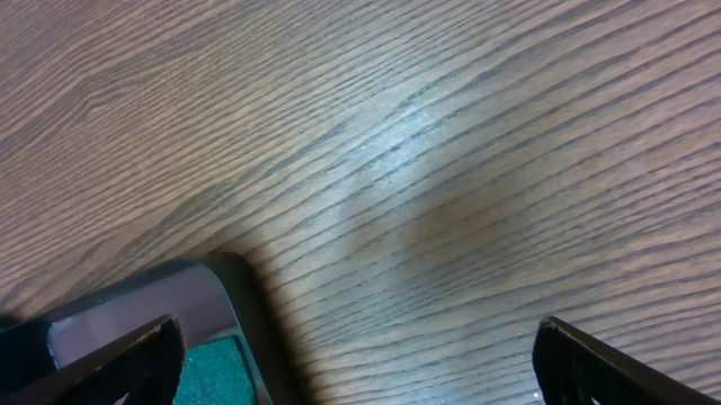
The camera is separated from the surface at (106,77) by 23.3 centimeters.
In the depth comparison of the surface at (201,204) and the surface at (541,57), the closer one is the surface at (541,57).
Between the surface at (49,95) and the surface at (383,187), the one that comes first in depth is the surface at (383,187).
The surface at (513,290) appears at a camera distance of 20.1 centimeters.
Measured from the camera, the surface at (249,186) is 22.3 centimeters away.
